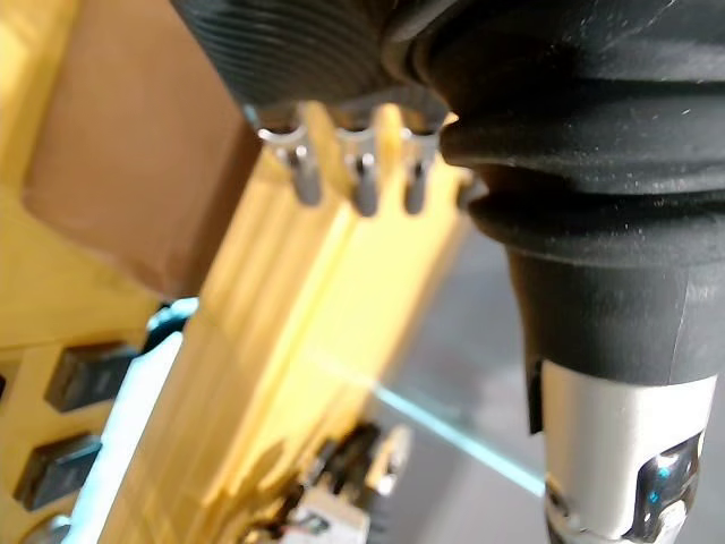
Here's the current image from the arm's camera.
Does the camera see the spot at 274,109 at a greater distance than the spot at 506,167?
Options: Yes | No
-> Yes
If I'm looking through this camera, how far away is the spot at 641,485?
Options: 13.1 cm | 6.6 cm | 9.2 cm | 18.4 cm
-> 6.6 cm
Estimate the real-world distance between the spot at 348,99 and the spot at 574,453.
Options: 5.5 cm | 10.0 cm
-> 10.0 cm
